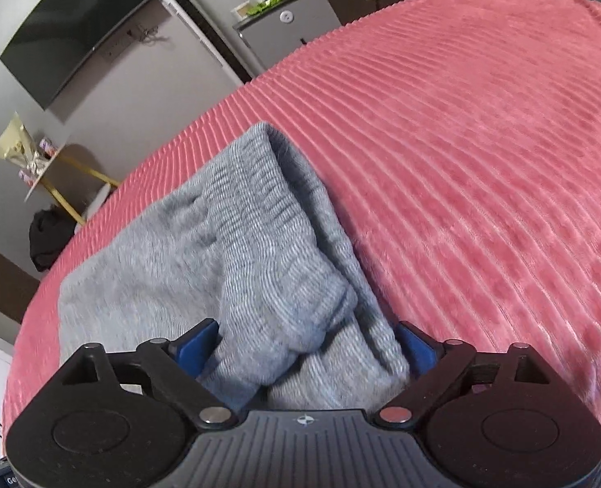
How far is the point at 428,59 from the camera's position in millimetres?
271

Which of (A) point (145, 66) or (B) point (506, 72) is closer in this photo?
(B) point (506, 72)

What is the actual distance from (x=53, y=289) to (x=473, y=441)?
73.6 centimetres

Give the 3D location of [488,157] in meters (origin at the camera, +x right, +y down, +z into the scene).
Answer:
(0.122, -0.058, 0.169)

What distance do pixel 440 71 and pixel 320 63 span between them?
207 millimetres

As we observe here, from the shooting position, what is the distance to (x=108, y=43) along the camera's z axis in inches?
48.35

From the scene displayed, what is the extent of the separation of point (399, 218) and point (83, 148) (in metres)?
2.13

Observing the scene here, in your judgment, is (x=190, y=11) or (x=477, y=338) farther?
(x=190, y=11)

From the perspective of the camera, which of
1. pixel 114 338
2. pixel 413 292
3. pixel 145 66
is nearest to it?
pixel 413 292

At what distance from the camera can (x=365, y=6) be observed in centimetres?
116.3

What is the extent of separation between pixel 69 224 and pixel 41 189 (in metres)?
0.37

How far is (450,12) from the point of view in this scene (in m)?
0.32

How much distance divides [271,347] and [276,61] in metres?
1.46

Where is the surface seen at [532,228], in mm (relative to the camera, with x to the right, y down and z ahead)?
(122, -9, 129)

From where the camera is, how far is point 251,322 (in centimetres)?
11.7

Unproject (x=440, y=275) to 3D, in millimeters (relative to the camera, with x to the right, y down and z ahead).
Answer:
(71, 16, 145)

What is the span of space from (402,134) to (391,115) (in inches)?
1.25

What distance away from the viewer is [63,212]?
1.73 meters

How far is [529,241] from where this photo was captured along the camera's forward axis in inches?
4.98

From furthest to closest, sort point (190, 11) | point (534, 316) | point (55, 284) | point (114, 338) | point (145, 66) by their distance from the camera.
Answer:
point (145, 66) → point (190, 11) → point (55, 284) → point (114, 338) → point (534, 316)

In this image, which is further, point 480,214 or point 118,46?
point 118,46

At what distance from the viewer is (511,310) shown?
0.12 m

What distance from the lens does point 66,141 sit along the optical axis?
1.50 meters
